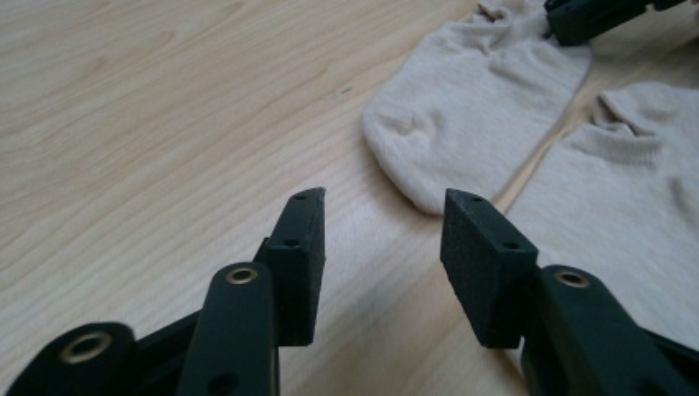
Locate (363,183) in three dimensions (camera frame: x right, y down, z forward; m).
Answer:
(0.006, -0.006, 0.159)

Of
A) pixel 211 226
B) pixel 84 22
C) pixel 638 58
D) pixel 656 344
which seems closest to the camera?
pixel 656 344

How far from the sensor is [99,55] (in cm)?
21.1

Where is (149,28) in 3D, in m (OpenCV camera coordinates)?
(-0.128, -0.108, 0.226)

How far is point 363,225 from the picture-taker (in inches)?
5.82

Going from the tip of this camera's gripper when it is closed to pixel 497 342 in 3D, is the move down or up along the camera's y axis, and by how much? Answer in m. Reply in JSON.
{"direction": "down", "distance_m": 0.024}

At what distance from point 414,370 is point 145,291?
0.101m

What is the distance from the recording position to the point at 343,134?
17.5 centimetres

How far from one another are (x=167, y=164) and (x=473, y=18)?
201 mm

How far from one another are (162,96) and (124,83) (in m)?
0.027

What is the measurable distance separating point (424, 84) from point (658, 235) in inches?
4.83

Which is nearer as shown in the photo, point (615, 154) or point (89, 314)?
point (89, 314)

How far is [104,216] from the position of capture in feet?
0.493

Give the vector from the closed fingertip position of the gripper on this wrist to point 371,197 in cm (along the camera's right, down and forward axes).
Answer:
(0.0, -0.8, 4.2)

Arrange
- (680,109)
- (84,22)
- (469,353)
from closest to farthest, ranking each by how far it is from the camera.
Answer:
(469,353), (680,109), (84,22)

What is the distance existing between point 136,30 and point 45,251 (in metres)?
0.153

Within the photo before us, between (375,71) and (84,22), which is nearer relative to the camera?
(375,71)

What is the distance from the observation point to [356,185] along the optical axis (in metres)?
0.159

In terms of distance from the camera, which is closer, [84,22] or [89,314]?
[89,314]

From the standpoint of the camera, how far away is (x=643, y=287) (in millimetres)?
131

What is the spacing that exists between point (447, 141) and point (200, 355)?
14.9cm

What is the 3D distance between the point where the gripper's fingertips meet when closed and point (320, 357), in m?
0.050

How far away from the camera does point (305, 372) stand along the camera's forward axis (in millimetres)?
118

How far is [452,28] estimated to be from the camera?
214 mm

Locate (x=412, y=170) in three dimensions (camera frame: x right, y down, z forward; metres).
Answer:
(0.028, -0.012, 0.159)

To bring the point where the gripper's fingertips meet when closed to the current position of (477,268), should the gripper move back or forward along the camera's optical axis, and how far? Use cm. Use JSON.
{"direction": "back", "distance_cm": 3.2}

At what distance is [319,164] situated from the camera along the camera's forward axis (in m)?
0.165
